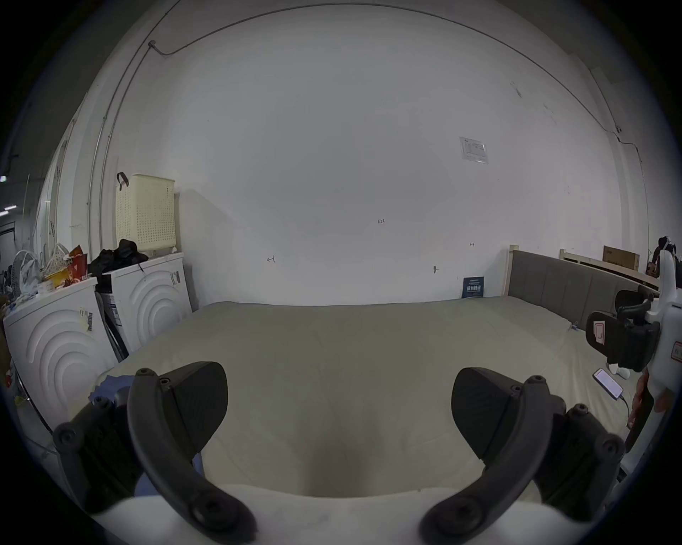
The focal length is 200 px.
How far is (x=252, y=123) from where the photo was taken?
954 mm

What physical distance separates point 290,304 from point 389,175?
95.4cm

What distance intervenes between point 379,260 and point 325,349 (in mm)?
623

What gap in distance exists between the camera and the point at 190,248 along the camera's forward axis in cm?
111.7

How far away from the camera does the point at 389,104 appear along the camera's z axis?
0.926 metres

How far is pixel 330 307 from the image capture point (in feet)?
3.595

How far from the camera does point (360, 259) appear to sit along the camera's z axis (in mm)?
1125

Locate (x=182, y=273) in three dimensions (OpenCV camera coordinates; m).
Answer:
(-0.992, 0.000, 1.000)

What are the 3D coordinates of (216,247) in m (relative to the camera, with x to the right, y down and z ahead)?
(-0.797, -0.168, 1.117)

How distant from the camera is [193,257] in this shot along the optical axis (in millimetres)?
1129

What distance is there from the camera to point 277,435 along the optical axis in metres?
0.328

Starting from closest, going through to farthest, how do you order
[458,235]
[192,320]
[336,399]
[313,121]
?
1. [336,399]
2. [192,320]
3. [313,121]
4. [458,235]

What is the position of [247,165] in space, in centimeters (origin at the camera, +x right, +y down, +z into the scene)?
(-56.4, -65.3, 101.6)

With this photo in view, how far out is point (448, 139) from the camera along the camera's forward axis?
3.169 ft

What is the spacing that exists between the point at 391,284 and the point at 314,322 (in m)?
0.515

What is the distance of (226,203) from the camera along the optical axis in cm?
106.3

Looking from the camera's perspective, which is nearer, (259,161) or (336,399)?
(336,399)

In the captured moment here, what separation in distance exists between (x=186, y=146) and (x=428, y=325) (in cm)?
188.3

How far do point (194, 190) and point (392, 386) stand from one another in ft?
4.993

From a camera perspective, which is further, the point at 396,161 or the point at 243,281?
the point at 243,281

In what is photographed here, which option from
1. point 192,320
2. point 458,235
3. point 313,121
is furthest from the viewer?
point 458,235

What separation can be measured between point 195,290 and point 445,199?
1.742m
